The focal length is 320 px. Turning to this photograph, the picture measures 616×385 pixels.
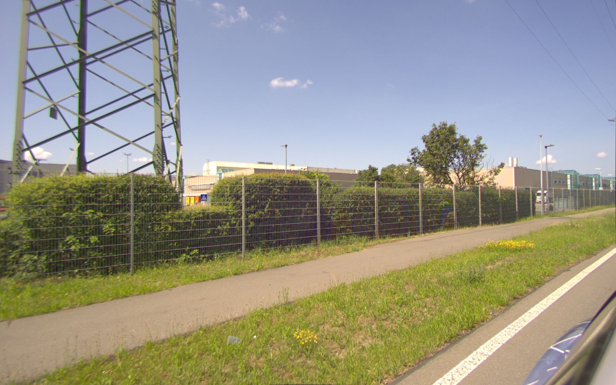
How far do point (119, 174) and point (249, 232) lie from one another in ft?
11.3

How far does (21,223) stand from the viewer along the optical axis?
6.38 metres

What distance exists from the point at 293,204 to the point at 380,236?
341 cm

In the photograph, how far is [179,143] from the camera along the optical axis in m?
13.1

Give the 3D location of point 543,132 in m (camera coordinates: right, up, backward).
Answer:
(23.04, 5.15, -30.59)

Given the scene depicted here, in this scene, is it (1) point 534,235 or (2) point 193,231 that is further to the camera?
(1) point 534,235

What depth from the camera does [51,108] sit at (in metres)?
10.4

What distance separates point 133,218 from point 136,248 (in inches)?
42.7

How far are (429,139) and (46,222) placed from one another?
53.7ft

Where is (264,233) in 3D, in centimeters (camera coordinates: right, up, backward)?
(-112, -121, -897)

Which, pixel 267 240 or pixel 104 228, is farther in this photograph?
pixel 267 240

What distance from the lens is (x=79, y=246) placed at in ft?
21.9

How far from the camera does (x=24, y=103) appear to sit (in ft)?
29.0

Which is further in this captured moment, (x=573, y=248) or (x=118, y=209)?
(x=573, y=248)

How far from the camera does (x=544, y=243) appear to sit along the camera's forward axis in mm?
8915

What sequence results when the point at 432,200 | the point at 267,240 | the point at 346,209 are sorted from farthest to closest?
the point at 432,200
the point at 346,209
the point at 267,240

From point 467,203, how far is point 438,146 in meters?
3.22

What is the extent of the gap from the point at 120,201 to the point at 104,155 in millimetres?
6552

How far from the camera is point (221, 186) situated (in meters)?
8.96

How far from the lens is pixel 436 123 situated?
16715 mm

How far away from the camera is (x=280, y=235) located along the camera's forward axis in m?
9.45

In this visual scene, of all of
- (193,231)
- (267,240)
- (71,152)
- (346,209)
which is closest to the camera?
(193,231)

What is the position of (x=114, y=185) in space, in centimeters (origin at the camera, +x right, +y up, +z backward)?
(-428, 7, -718)
